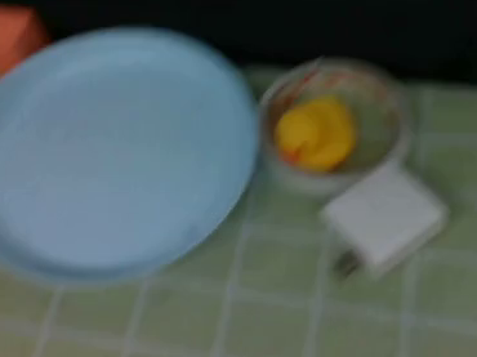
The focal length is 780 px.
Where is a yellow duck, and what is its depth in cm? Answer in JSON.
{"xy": [315, 134], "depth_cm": 44.3}
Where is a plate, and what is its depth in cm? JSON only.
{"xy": [106, 156], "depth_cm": 48.7}
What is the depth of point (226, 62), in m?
0.52
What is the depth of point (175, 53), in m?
0.51
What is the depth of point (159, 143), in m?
0.49
